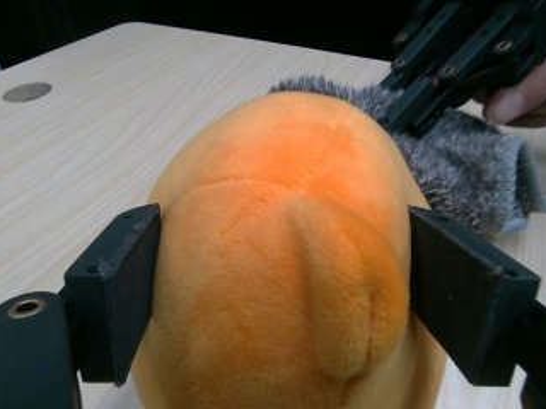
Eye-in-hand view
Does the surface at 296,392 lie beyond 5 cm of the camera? yes
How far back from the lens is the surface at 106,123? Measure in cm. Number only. 33.2
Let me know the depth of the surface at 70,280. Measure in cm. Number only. 6.4
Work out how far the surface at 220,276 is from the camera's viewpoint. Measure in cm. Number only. 7.7
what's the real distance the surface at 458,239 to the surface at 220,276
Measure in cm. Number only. 5.0
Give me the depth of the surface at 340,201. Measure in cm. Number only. 7.8
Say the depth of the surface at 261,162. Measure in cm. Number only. 8.4
